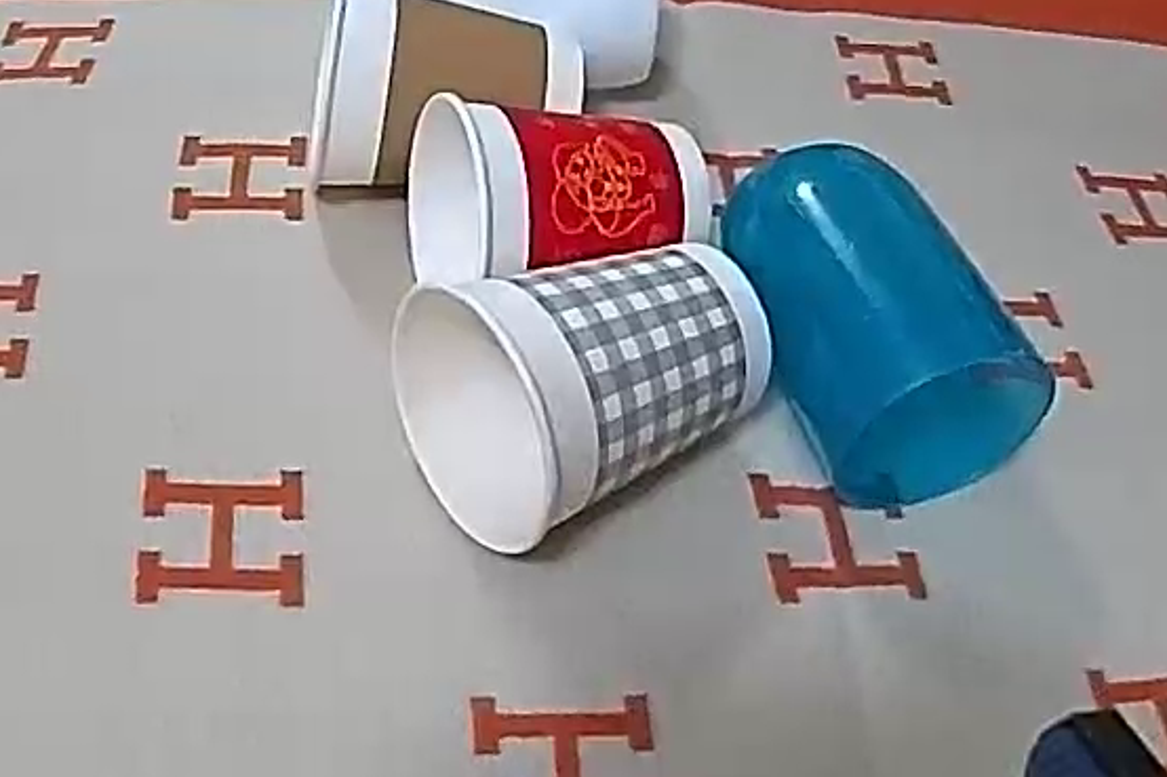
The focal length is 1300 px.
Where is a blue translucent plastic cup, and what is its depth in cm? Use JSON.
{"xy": [877, 327], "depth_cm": 33.9}
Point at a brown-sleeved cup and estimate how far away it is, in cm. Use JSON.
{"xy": [434, 72], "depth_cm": 40.3}
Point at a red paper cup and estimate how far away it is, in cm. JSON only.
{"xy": [578, 194], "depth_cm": 36.8}
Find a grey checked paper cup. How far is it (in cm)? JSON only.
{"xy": [599, 382], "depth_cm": 31.8}
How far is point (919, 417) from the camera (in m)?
0.365
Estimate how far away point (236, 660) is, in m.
0.327
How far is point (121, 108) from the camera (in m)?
0.475
